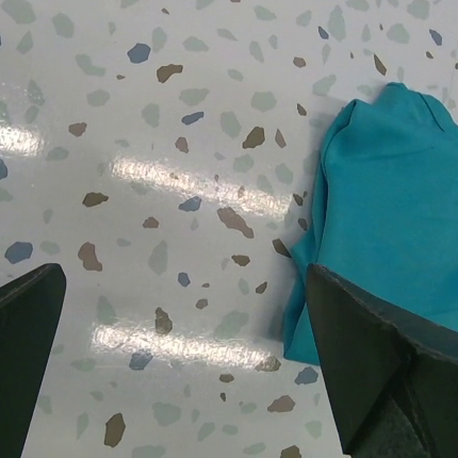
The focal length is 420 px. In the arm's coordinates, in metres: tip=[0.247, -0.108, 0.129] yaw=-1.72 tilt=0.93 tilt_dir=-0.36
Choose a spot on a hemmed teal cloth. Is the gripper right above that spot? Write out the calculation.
Hemmed teal cloth: pixel (429, 224)
Where the gripper would land: (139, 255)
Gap right in the image ≈ 0.207 m
Gap up in the image ≈ 0.021 m
Image right, in the arm's axes = (cos(yaw), sin(yaw)) = (cos(-1.72), sin(-1.72)) = (-0.149, -0.989)
Image up, in the arm's axes = (-sin(yaw), cos(yaw)) = (0.989, -0.149)
Move = gap right × image right + gap up × image up = 0.207 × (-0.149, -0.989) + 0.021 × (0.989, -0.149) = (-0.010, -0.208) m
Goal = tip + move = (0.247, -0.108) + (-0.010, -0.208) = (0.237, -0.316) m
Length of the move = √((-0.010)² + (-0.208)²) = 0.208 m
Lined up (within 0.02 m)? 0.208 ≥ 0.02, so no
